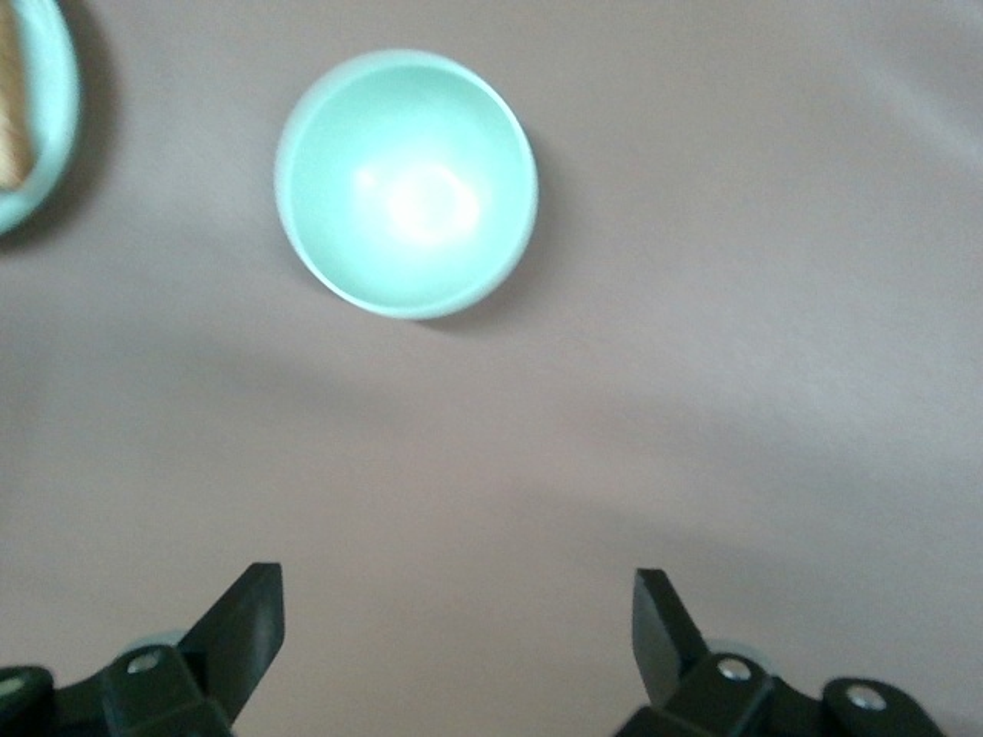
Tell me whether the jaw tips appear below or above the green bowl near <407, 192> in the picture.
In the picture, the jaw tips are below the green bowl near <407, 192>.
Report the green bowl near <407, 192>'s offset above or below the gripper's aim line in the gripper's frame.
That's 15.4 centimetres up, gripper frame.
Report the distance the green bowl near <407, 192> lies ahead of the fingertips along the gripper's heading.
Around 20.8 centimetres to go.
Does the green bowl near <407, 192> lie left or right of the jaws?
Should be left.
